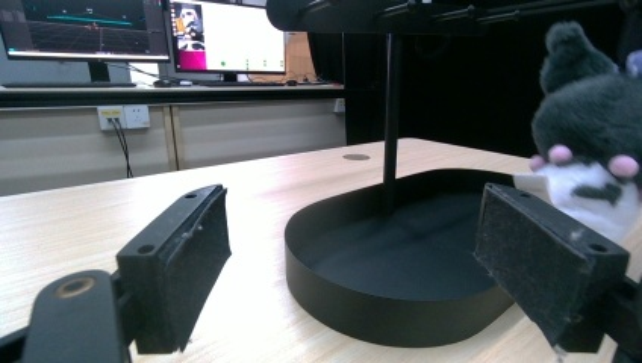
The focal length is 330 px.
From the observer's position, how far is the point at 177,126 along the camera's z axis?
4.376 ft

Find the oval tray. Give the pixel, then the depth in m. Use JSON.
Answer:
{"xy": [394, 279], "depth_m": 0.228}

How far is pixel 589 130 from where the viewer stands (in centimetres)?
17.6

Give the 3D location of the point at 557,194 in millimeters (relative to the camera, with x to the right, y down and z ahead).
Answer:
(132, 7, 180)

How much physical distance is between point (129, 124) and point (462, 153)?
119.1 centimetres

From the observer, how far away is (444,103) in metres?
1.186

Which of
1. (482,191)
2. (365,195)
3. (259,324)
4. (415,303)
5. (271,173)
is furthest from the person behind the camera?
(271,173)

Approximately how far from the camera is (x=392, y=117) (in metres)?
0.303

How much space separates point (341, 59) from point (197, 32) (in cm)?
72.4

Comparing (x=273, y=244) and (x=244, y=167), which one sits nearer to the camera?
(x=273, y=244)

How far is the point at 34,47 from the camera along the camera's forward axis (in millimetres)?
1341

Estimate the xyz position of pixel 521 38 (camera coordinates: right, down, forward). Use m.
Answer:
(0.588, -0.415, 0.946)

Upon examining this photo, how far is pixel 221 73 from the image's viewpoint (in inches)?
68.05

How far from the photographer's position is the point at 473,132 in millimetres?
1108

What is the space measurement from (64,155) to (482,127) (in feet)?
4.804

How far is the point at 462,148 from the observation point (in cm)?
65.8

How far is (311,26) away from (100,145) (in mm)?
1271

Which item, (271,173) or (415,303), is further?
(271,173)
